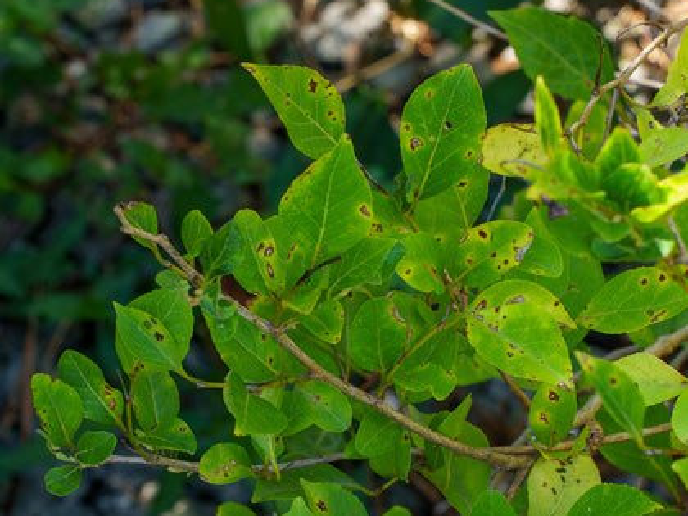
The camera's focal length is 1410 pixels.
What's the physical length of the dark green leaf @ (441, 131)?
[A] 25mm [B] 54mm [C] 119mm [D] 11mm
Answer:
[B]
How far is the dark green leaf @ (441, 131) from me, looking through this camera?
[A] 334mm [B] 540mm
Answer:
[B]
Judging by the image, how wide do you think the dark green leaf @ (441, 131) is?
[A] 46mm [B] 31mm
Answer:
[B]
depth of the branch @ (313, 366)
[A] 558mm [B] 299mm [C] 1043mm [D] 160mm
Answer:
[A]
